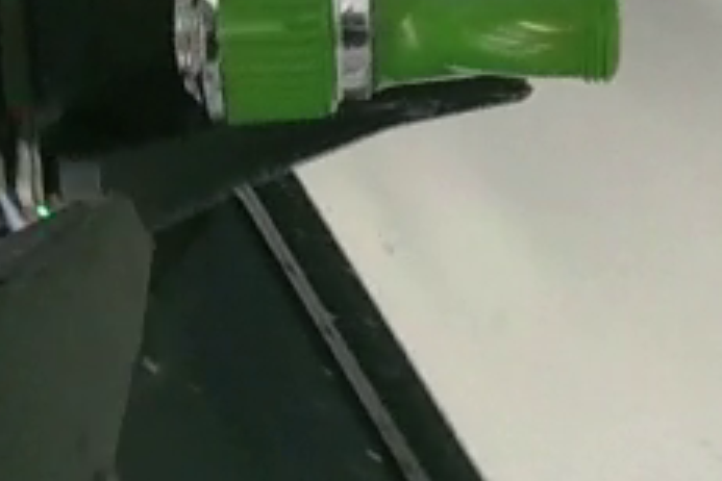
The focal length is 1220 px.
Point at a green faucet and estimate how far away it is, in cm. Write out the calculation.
Location: (420, 26)
Edges: (176, 26), (617, 26)
Apparent span = 617 - 176 = 441 px
True span ≈ 8.1 cm
Depth = focal length × true span / apparent span = 1220 × 8.1 / 441 = 22.4 cm
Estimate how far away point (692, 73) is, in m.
0.430
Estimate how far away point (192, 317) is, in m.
0.545
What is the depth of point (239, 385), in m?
0.520
